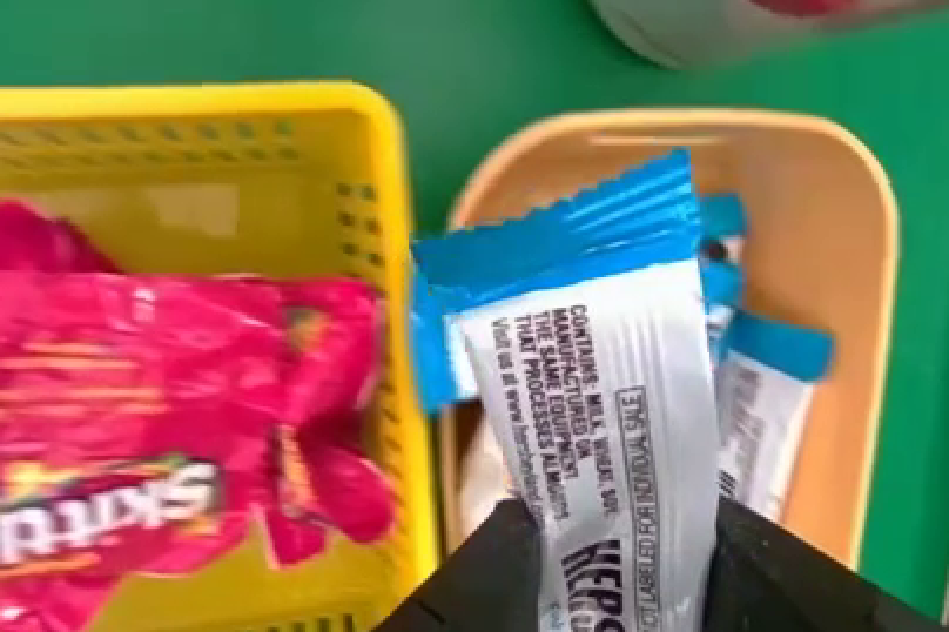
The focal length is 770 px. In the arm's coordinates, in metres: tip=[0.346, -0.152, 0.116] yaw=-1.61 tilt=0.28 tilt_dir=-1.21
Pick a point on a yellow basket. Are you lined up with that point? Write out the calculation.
Yellow basket: pixel (219, 179)
Going straight down, the gripper lands at: (613, 548)
Offset right in the picture ≈ -0.061 m
Offset up in the picture ≈ 0.055 m
Picture right, in the arm's axes = (cos(yaw), sin(yaw)) = (cos(-1.61), sin(-1.61)) = (-0.039, -0.999)
Picture up, in the arm's axes = (-sin(yaw), cos(yaw)) = (0.999, -0.039)
Move = offset right × picture right + offset up × picture up = -0.061 × (-0.039, -0.999) + 0.055 × (0.999, -0.039) = (0.057, 0.059) m
Target = tip + move = (0.346, -0.152) + (0.057, 0.059) = (0.403, -0.093) m
Length of the move = √(0.057² + 0.059²) = 0.082 m
Lined up (within 0.02 m)? 0.082 ≥ 0.02, so no
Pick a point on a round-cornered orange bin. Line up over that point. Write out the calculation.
Round-cornered orange bin: pixel (783, 158)
Going straight down, the gripper lands at: (613, 548)
Offset right in the picture ≈ 0.068 m
Offset up in the picture ≈ 0.060 m
Picture right, in the arm's axes = (cos(yaw), sin(yaw)) = (cos(-1.61), sin(-1.61)) = (-0.039, -0.999)
Picture up, in the arm's axes = (-sin(yaw), cos(yaw)) = (0.999, -0.039)
Move = offset right × picture right + offset up × picture up = 0.068 × (-0.039, -0.999) + 0.060 × (0.999, -0.039) = (0.057, -0.070) m
Target = tip + move = (0.346, -0.152) + (0.057, -0.070) = (0.403, -0.222) m
Length of the move = √(0.057² + (-0.070)²) = 0.090 m
Lined up to begin with (within 0.02 m)? 0.090 ≥ 0.02, so no
